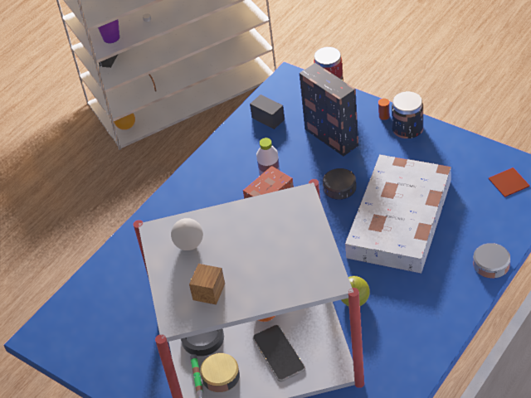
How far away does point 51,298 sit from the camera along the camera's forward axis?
2.62m

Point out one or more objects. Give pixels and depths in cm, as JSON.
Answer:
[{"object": "marker", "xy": [197, 375], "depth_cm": 239.1}, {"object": "can", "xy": [220, 372], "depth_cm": 236.6}]

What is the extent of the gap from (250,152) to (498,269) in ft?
2.49

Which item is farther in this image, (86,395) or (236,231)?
(86,395)

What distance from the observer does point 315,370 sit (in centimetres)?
238.7

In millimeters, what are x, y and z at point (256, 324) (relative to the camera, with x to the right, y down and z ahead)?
(-20, 290, 2488)

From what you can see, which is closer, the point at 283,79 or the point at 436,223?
the point at 436,223

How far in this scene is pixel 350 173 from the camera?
2758 mm

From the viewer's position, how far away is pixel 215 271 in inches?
84.05

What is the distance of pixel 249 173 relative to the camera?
2.84 meters

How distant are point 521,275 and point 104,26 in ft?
5.38

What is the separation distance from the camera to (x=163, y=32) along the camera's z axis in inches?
150.60

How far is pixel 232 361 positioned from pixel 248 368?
47 millimetres

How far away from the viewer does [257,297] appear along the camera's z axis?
2.15 m

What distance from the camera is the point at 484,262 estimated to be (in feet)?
8.27

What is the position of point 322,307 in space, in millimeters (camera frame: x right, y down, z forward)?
(132, 251, 2504)

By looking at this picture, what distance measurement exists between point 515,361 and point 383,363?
438 millimetres
